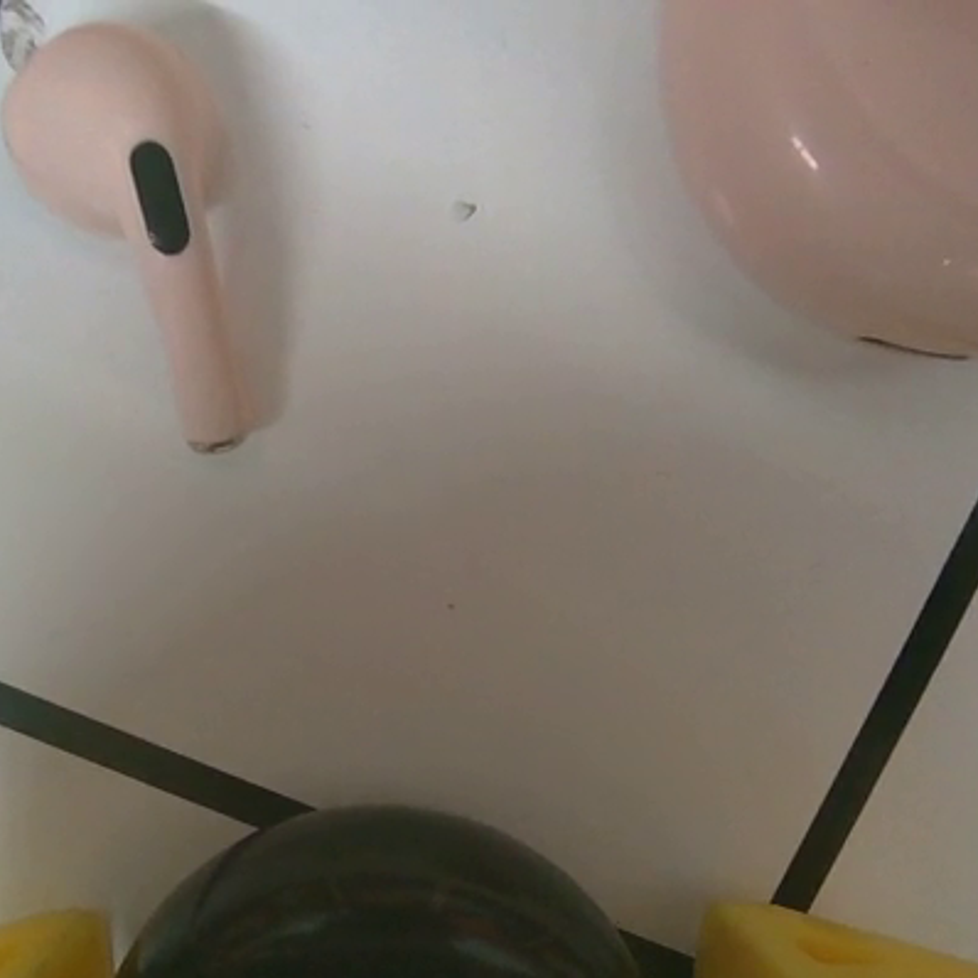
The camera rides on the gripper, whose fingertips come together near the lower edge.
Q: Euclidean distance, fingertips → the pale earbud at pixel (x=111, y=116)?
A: 7.7 centimeters.
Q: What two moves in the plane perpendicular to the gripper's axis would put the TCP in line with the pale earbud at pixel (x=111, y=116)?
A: 2.2 centimeters to the left; 7.2 centimeters up.
